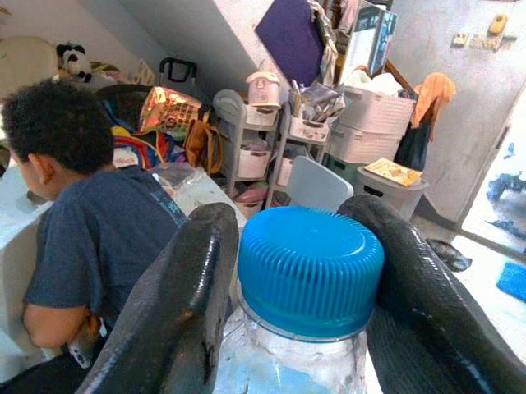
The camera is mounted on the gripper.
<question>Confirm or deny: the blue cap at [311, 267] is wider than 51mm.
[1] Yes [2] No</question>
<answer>[2]</answer>
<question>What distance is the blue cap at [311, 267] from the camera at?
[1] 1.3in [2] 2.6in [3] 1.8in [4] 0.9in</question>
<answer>[2]</answer>
